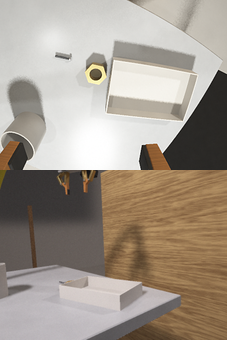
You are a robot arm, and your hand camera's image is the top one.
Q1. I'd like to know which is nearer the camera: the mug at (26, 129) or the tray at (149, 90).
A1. the mug

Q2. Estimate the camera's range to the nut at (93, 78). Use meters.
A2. ~0.349 meters

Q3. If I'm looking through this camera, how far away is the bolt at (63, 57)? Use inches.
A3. ~13.3 inches

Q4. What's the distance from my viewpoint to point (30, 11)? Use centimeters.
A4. ~30.5 centimeters

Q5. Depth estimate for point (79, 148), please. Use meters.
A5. ~0.424 meters

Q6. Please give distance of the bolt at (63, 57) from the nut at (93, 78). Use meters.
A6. ~0.074 meters

